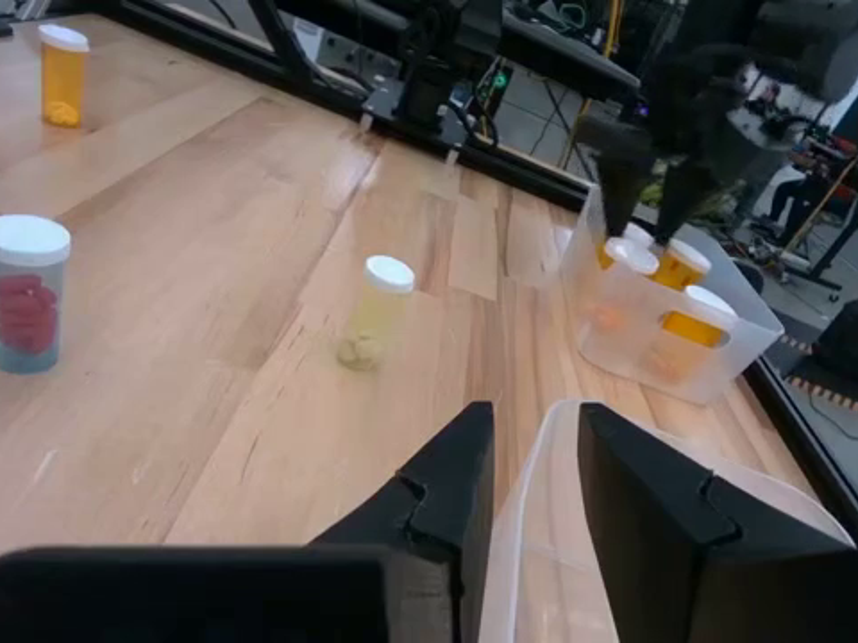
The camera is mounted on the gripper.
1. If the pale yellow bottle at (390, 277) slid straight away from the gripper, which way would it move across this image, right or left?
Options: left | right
left
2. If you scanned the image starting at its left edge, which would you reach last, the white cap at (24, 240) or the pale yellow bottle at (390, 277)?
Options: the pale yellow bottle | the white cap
the pale yellow bottle
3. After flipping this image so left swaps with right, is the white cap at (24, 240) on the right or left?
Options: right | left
right
